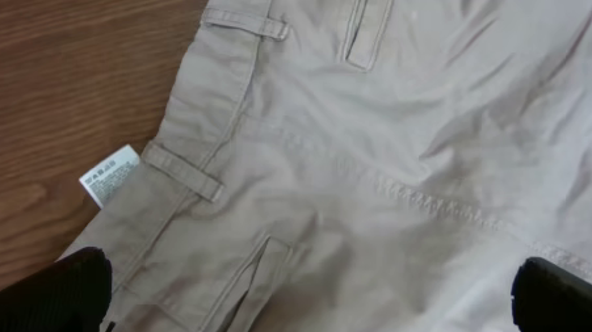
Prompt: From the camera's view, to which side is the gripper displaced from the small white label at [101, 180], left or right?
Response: right

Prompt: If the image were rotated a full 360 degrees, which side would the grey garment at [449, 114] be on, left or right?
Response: right

